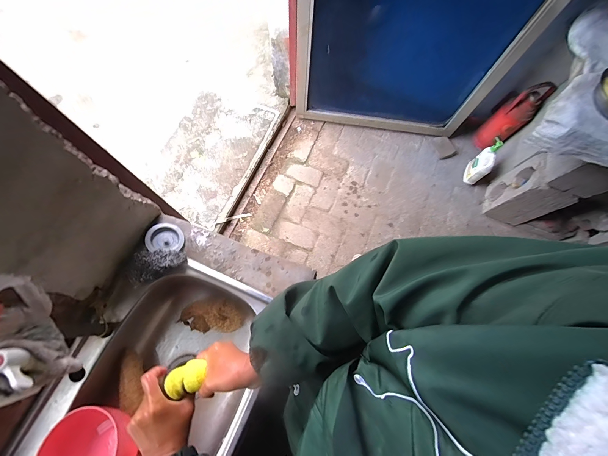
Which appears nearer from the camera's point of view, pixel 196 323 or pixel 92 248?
pixel 92 248

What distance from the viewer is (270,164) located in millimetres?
1568

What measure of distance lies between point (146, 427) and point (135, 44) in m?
2.30

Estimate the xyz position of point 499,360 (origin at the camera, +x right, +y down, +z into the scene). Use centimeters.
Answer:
(11.2, 7.5, 15.6)

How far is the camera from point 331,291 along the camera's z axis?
32.6 centimetres

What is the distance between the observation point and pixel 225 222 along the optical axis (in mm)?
1424

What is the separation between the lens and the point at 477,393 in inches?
6.31

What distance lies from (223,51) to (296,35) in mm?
827

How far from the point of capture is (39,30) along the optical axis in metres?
1.86

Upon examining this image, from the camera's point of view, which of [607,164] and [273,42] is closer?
[607,164]

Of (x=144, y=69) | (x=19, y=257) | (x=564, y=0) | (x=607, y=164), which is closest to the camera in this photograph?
(x=19, y=257)

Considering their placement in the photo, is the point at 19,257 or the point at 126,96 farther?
the point at 126,96

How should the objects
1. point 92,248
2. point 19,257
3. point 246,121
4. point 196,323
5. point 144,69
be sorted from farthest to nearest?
point 144,69 > point 246,121 > point 196,323 > point 92,248 > point 19,257

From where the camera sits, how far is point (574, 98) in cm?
93.7

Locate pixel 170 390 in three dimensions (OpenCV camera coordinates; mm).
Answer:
(-194, 237, 399)

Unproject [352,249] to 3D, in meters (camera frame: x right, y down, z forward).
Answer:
(0.253, 0.112, 1.438)

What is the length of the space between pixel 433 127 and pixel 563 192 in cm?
69.9

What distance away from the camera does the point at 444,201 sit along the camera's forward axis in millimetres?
1530

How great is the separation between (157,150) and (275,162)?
66.2 cm

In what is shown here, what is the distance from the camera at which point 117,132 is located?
156.9cm

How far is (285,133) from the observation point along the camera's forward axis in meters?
1.63

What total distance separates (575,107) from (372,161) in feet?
2.79

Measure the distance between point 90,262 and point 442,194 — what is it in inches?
62.34
